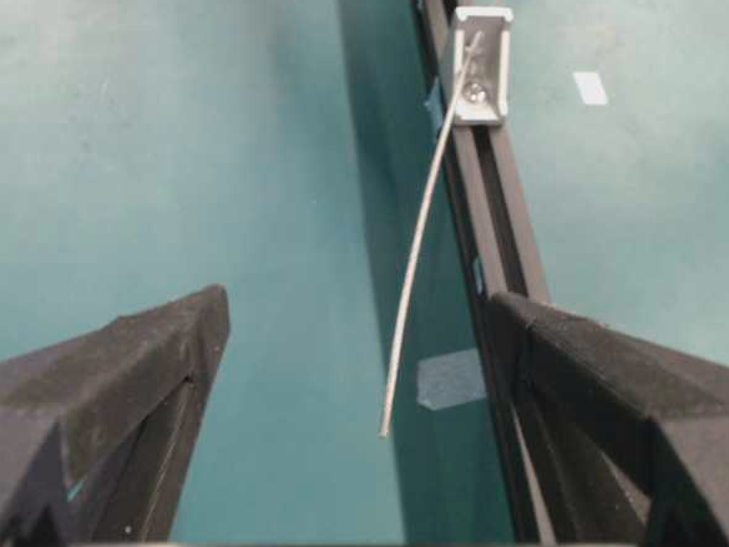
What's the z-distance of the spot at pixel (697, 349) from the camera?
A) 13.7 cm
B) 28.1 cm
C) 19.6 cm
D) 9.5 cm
B) 28.1 cm

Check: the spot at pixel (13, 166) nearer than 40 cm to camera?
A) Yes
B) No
A) Yes

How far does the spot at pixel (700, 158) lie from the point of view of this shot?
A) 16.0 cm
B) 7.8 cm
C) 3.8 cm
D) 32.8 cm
D) 32.8 cm

